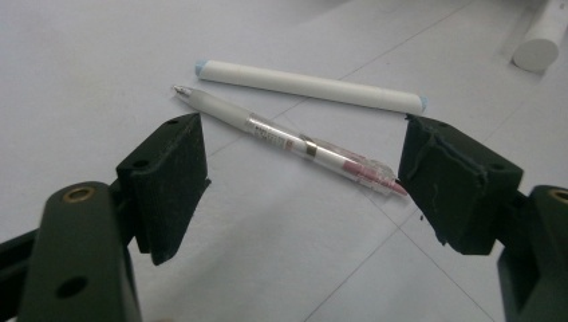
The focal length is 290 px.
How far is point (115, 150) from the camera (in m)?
0.16
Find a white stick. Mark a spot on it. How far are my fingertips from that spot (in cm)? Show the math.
Where the fingertips would meet: pixel (296, 148), depth: about 10.8 cm
White stick: pixel (311, 86), depth: about 18.2 cm
Ahead = object depth - fingertip depth = 18.2 - 10.8 = 7.4 cm
Right of the fingertips: about 1.3 cm
Down from the fingertips: about -4.2 cm
Distance = sqrt(ahead^2 + right^2 + down^2) = sqrt(7.4^2 + 1.3^2 + (-4.2)^2) = 8.6 cm
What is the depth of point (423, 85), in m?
0.20
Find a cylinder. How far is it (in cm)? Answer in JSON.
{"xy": [540, 40], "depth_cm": 20.1}
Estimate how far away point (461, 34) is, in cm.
23.7
